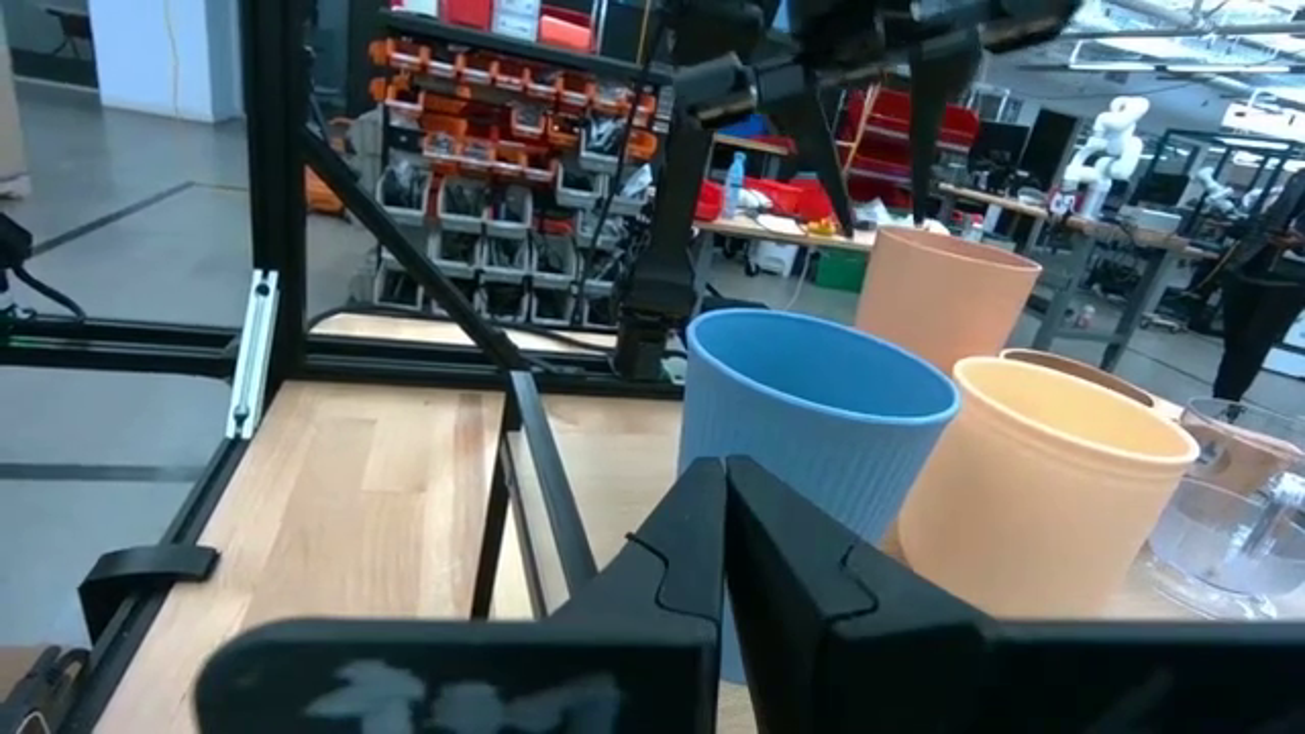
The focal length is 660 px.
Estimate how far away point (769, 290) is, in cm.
423.2
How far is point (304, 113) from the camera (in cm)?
54.1
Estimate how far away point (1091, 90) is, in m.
4.65
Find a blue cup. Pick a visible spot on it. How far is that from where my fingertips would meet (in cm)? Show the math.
Where the fingertips would meet: pixel (719, 483), depth ≈ 10.9 cm
Blue cup: pixel (763, 396), depth ≈ 16.6 cm
Forward = object depth - fingertip depth = 16.6 - 10.9 = 5.7 cm
Right of the fingertips ≈ 1.7 cm
Down from the fingertips ≈ -1.2 cm
Distance = √(forward² + right² + down²) = √(5.7² + 1.7² + (-1.2)²) = 6.1 cm
